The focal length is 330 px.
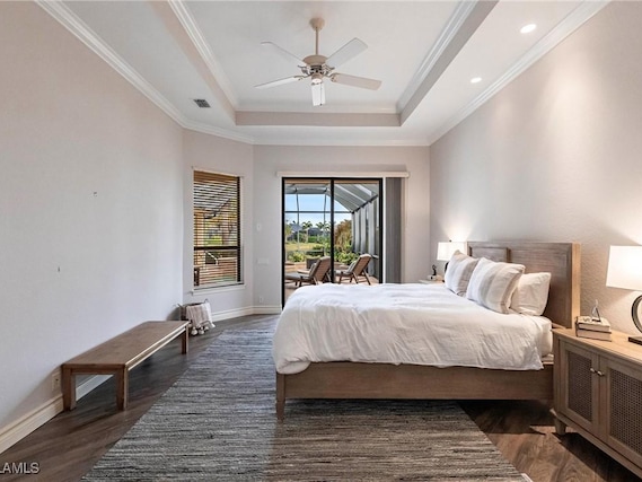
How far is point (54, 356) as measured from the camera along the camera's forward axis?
7.78ft

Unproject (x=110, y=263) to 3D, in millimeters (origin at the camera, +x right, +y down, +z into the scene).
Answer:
(-1942, 207, 3026)

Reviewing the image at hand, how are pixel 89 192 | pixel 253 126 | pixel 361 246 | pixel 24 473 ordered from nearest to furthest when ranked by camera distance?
pixel 24 473 → pixel 89 192 → pixel 253 126 → pixel 361 246

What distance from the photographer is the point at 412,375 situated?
232 cm

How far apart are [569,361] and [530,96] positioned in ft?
7.61

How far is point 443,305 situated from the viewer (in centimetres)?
266

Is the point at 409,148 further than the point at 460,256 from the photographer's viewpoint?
Yes

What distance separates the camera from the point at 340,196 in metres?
5.93

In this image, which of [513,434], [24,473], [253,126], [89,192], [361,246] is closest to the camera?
[24,473]

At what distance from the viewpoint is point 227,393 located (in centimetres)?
270

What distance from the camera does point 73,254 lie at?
257 centimetres

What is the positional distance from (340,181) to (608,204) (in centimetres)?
402

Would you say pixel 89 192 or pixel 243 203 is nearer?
pixel 89 192

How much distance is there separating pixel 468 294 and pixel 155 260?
346 cm

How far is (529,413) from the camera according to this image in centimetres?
242

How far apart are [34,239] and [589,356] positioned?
11.7 ft

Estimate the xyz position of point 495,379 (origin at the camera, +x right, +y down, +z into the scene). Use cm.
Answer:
(124, 98, 232)

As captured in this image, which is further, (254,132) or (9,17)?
(254,132)

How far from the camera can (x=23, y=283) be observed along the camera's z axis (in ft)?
6.93

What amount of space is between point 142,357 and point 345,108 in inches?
160

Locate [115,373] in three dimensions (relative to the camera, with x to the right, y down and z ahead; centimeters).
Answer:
(-152, 98, 243)

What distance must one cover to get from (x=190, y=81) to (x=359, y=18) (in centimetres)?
185

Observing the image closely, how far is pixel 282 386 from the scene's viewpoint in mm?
2302
